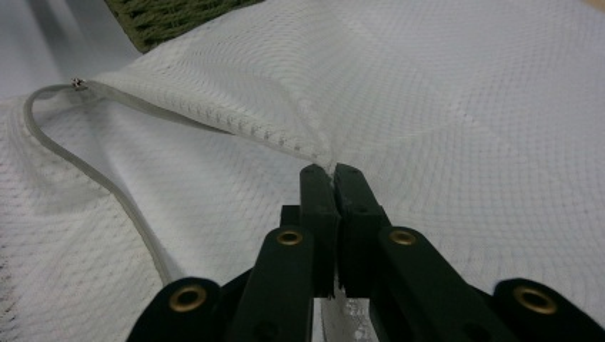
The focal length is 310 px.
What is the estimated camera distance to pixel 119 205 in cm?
18.5

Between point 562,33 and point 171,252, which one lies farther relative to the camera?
point 562,33

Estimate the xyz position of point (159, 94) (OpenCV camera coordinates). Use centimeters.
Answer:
(-8.5, -4.5, 18.3)

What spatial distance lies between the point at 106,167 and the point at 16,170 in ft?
0.186

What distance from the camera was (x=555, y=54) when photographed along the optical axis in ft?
0.826

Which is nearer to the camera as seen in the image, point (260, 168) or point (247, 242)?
point (247, 242)

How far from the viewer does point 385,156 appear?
203 millimetres

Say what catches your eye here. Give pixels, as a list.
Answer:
- mesh [430, 107]

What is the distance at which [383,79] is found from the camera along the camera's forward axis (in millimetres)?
237

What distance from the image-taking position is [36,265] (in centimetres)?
16.8

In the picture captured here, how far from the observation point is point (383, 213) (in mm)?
80

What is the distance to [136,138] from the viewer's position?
0.209 m

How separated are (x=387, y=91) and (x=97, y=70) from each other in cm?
22.5

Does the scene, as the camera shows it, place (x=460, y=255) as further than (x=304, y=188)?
Yes

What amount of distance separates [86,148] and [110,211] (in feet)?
0.177

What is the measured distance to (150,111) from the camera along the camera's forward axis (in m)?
0.210

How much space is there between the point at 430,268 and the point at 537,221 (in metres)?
0.164

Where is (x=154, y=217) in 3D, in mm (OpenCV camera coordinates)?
(-87, 28, 182)
